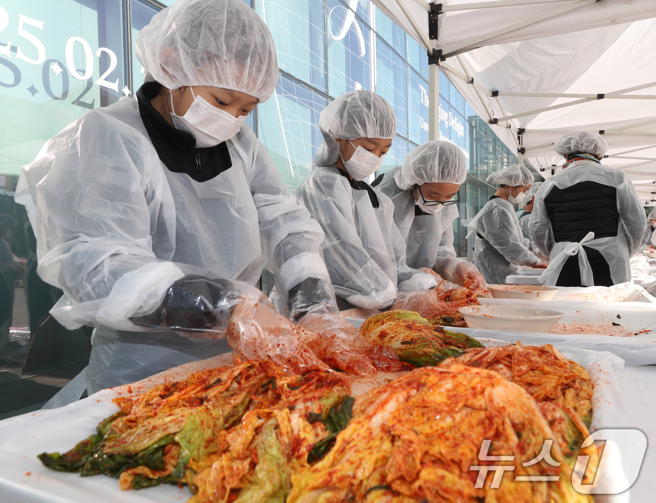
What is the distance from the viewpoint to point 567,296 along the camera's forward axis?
2.68 meters

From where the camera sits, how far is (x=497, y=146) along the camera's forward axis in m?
15.5

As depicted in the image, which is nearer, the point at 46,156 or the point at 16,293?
the point at 46,156

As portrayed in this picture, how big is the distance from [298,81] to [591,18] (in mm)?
2821

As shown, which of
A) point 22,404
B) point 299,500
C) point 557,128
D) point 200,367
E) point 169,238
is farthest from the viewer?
point 557,128

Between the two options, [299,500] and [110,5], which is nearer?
[299,500]

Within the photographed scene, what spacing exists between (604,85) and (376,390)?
7.19 m

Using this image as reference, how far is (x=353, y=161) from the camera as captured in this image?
99.3 inches

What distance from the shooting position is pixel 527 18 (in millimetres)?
3697

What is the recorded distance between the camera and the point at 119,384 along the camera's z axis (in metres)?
1.44

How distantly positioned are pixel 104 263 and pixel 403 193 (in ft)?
8.37

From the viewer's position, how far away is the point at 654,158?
9742 mm

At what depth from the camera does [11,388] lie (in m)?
2.43

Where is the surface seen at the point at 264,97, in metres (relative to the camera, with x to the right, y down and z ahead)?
(-0.25, -0.61, 1.63)

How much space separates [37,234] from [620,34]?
615cm

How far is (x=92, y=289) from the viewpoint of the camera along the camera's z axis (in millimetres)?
1206

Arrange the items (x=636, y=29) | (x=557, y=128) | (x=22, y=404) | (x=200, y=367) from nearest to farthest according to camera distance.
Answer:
(x=200, y=367), (x=22, y=404), (x=636, y=29), (x=557, y=128)

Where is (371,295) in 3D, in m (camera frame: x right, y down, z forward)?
(0.23, 0.23, 2.19)

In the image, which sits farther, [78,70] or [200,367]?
[78,70]

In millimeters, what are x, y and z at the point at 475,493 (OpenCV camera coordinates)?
(195, 320, 548)

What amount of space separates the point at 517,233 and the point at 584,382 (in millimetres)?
4534

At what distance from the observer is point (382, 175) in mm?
3629

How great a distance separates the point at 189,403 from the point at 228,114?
109 centimetres
